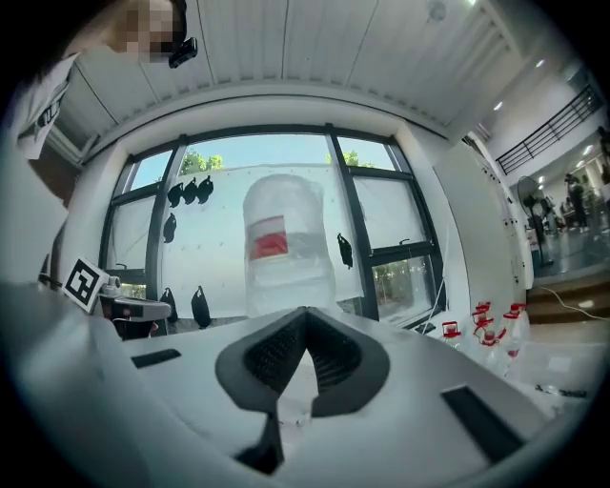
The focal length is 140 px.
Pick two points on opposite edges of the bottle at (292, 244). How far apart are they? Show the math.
Physical span ≈ 22.8 cm
Endpoints: (245, 246), (326, 243)
Apparent span = √((326 − 245)² + (246 − 243)²) = 81 px
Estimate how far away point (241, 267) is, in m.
0.998
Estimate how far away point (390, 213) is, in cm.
125.7
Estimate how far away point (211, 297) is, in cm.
90.6
